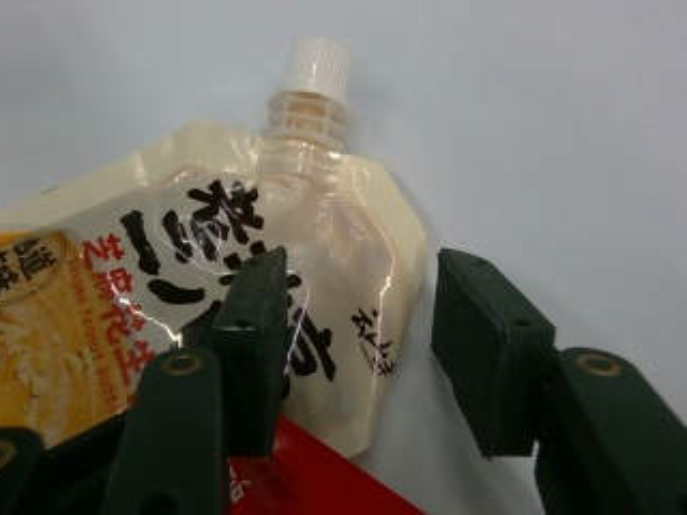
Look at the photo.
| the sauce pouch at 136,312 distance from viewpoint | 4.0 inches |
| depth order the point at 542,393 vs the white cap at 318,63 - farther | The white cap at 318,63 |
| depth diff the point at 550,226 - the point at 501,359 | 2.1 inches |
